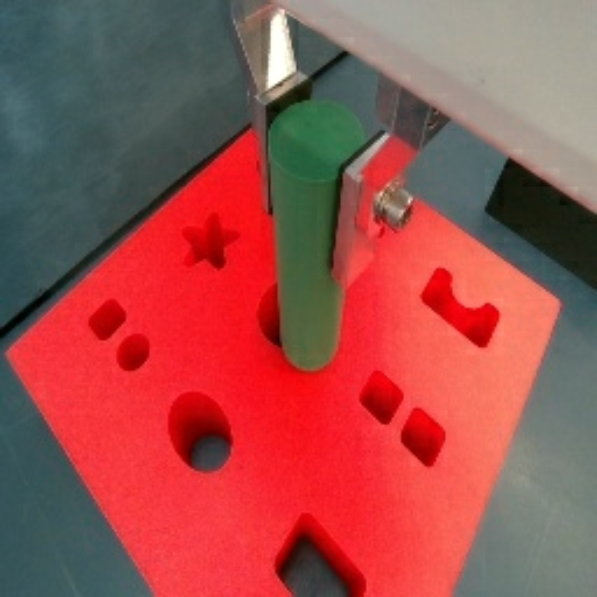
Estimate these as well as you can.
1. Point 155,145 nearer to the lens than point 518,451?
No
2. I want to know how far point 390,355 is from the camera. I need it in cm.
20.1 cm
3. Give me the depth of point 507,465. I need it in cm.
22.5 cm
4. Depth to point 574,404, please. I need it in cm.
24.2 cm
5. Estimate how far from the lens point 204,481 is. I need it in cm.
17.2 cm
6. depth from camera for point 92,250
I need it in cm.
28.7 cm
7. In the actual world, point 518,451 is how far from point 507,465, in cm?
1.2 cm
